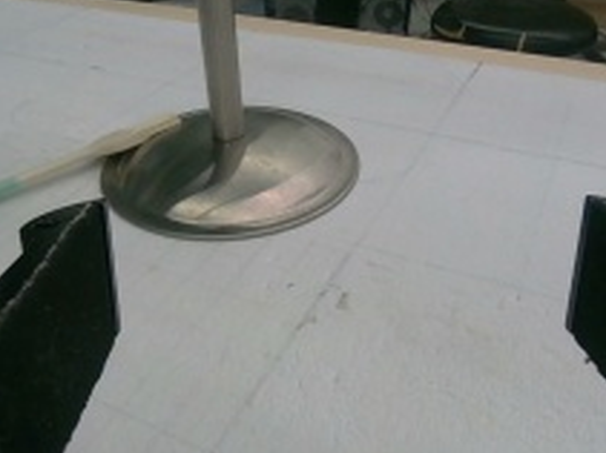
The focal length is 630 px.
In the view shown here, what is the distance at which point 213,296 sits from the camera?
27.1 centimetres

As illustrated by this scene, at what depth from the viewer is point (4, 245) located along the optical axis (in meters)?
0.303

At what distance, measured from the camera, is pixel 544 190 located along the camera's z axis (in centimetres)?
33.9

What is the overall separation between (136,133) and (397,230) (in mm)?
163

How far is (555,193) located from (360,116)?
135 mm

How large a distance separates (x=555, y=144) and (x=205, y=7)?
0.221m

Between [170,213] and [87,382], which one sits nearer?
[87,382]

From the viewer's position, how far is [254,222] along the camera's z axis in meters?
0.310

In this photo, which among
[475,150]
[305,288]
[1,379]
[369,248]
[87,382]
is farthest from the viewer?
[475,150]

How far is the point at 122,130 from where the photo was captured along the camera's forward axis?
382 mm

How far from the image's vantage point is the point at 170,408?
224mm

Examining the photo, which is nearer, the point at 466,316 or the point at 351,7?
the point at 466,316

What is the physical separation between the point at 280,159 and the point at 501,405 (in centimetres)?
17.8

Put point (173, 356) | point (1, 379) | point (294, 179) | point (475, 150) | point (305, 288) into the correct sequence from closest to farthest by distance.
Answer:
point (1, 379) → point (173, 356) → point (305, 288) → point (294, 179) → point (475, 150)

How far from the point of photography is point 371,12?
6.097 ft

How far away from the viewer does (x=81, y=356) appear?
8.5 centimetres

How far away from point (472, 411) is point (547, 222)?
0.424 ft

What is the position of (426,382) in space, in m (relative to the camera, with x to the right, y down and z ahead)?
(0.045, 0.058, 0.234)

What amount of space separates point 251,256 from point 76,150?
0.155 m

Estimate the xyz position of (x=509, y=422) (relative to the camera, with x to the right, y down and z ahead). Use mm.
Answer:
(71, 68, 219)

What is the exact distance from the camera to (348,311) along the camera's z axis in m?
0.265

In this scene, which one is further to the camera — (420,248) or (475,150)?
(475,150)

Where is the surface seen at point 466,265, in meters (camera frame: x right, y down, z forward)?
(0.074, 0.018, 0.289)
